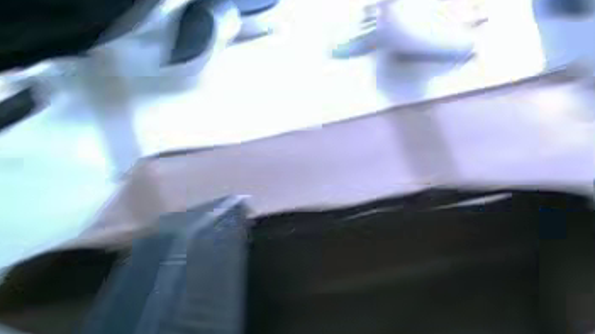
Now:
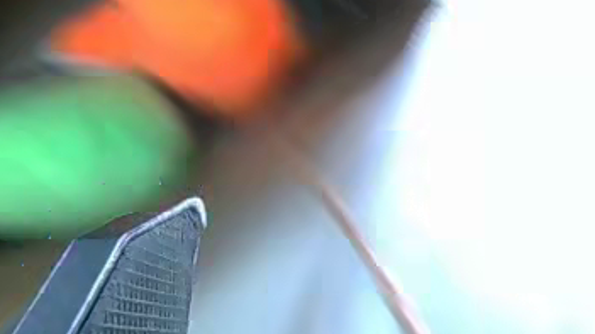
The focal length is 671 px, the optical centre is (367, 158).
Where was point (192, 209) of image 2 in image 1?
on the gripper
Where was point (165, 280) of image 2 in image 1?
on the gripper
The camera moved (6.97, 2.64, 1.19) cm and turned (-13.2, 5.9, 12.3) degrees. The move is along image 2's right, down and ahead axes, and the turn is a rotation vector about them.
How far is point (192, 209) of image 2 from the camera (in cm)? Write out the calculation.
Match in image 1: it moves with the camera, so can't triangulate
Depth ≈ 10.8 cm
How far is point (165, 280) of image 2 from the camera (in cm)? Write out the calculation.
Match in image 1: it moves with the camera, so can't triangulate
Depth ≈ 9.1 cm
